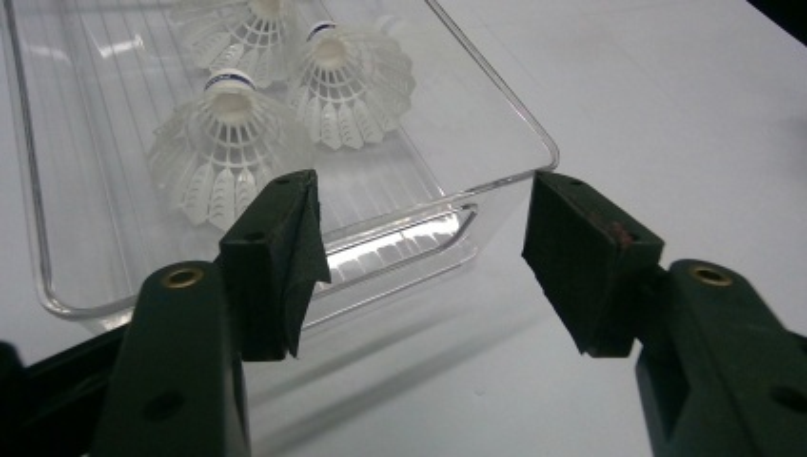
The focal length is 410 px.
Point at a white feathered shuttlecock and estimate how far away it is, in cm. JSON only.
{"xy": [351, 82], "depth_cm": 23.8}
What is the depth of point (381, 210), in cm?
21.2
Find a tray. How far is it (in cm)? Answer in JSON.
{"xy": [419, 193], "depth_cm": 22.4}
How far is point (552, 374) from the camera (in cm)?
18.9
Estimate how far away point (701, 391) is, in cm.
5.8
